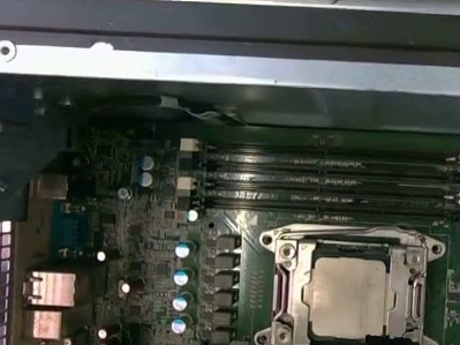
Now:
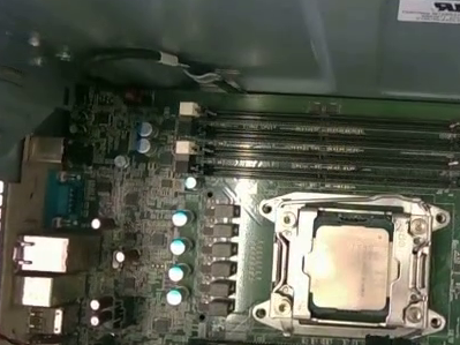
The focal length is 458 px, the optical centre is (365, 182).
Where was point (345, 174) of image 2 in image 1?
[343, 206]
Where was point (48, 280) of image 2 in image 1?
[57, 314]
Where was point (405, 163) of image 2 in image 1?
[401, 195]
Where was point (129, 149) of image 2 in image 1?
[132, 181]
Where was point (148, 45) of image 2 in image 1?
[148, 91]
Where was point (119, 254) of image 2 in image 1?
[124, 285]
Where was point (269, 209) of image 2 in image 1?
[269, 240]
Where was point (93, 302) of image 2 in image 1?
[101, 332]
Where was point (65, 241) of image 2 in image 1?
[72, 276]
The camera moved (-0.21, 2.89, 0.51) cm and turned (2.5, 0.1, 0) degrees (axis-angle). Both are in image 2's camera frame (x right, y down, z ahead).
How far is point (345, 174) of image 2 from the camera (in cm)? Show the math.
In image 1: (343, 206)
Lens distortion: small
Without the rotation = (343, 206) rotated by (-2.5, -0.1, 0) degrees = (342, 226)
Disparity in y = 226 − 174 = 52 px
Pixels from centre = 226 − 182 = 44 px
Depth = (focal length × move down − pixels from centre × move ahead) / disparity = (458 × 2.89 − 44 × 0.51) / 52 = (1323.62 − 22.44) / 52 = 1301.18 / 52 = 25.0 cm
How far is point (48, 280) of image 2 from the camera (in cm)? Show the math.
In image 1: (57, 314)
Lens distortion: small
Without the rotation = (57, 314) rotated by (-2.5, -0.1, 0) degrees = (52, 336)
Disparity in y = 336 − 280 = 56 px
Pixels from centre = 336 − 182 = 154 px
Depth = (focal length × move down − pixels from centre × move ahead) / disparity = (458 × 2.89 − 154 × 0.51) / 56 = (1323.62 − 78.54) / 56 = 1245.08 / 56 = 22.2 cm
